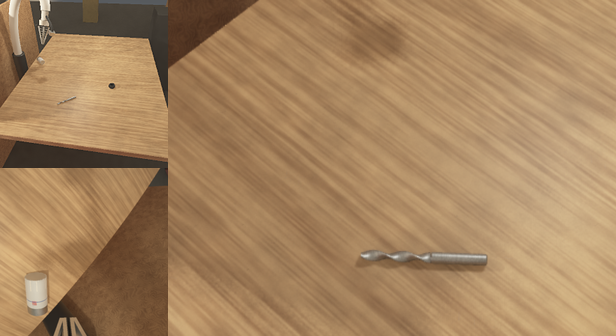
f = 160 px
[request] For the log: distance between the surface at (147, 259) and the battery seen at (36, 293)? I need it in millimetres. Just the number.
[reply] 351
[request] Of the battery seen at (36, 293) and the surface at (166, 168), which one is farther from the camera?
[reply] surface at (166, 168)
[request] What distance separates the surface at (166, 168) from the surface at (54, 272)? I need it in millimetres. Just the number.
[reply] 1697
